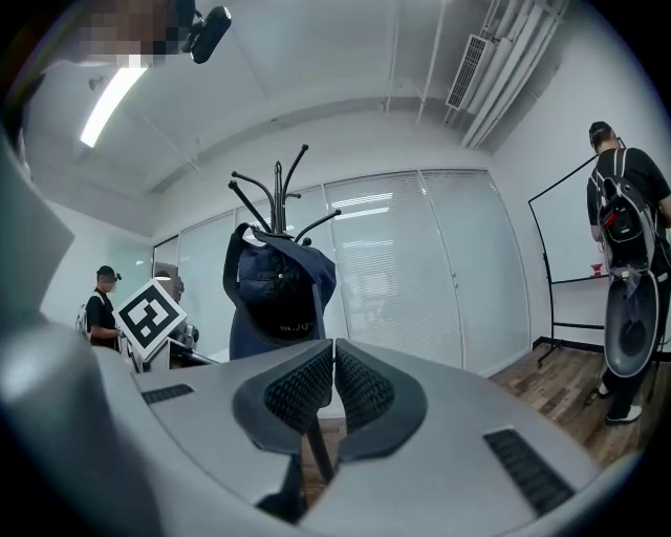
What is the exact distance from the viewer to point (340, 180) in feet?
5.095

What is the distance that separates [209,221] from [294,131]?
164.4 centimetres

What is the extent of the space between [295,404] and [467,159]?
258.4 centimetres

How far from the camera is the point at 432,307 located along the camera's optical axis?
1295mm

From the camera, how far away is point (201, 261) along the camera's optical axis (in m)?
1.621

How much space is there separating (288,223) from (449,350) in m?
2.007

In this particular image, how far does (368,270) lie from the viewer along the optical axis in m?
1.402

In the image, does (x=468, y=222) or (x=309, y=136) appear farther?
(x=309, y=136)

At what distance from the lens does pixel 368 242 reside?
1437 millimetres

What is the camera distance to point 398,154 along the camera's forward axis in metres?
1.534

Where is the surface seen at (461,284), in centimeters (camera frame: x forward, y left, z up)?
(128.3, -120.8, -19.3)

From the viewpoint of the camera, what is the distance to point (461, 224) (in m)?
1.355

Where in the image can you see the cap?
(276,294)

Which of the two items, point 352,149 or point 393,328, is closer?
point 393,328

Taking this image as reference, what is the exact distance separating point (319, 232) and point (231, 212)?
1.162m

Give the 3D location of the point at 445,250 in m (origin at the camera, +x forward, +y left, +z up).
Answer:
(1.347, -1.049, 0.140)

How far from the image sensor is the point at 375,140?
62.60 inches

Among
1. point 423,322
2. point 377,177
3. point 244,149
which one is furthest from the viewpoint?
point 244,149
